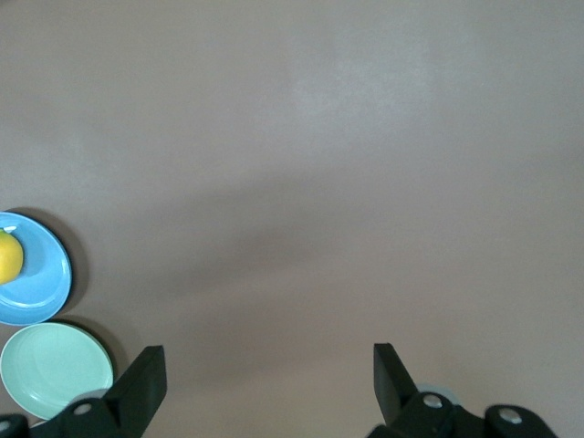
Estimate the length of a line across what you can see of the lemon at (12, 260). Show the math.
True size ≈ 7.3 cm
Endpoints: (12, 235), (12, 280)
Size in pixels = 280 - 235 = 45 px
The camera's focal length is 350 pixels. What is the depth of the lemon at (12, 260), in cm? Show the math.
Depth = focal length * true size / size in pixels = 350 * 7.3 / 45 = 56.8 cm
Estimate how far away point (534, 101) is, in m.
0.513
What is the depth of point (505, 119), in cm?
52.0
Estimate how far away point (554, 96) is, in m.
0.510
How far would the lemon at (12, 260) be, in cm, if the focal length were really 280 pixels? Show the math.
Depth = focal length * true size / size in pixels = 280 * 7.3 / 45 = 45.4 cm
